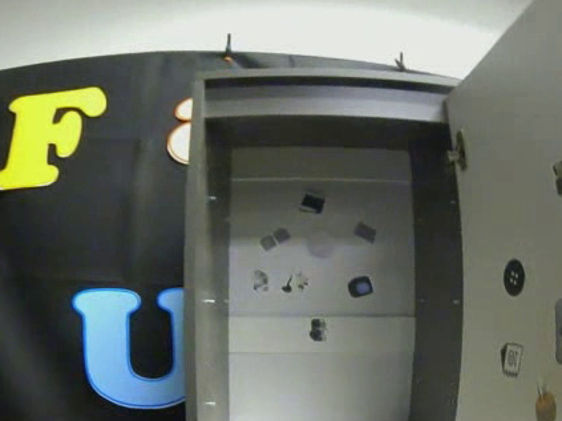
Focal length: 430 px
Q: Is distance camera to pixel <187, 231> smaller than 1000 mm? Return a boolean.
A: true
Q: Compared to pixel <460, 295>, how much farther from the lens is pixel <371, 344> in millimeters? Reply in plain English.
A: 205 mm, approximately.
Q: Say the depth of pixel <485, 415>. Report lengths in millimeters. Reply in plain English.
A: It's roughly 399 mm from the lens.
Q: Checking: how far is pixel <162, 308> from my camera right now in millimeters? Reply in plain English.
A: It's roughly 924 mm from the lens.
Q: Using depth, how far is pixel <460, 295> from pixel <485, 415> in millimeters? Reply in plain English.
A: Estimated: 200 mm.
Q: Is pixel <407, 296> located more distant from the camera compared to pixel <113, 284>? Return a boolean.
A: false
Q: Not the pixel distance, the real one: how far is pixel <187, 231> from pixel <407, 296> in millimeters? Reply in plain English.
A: About 471 mm.
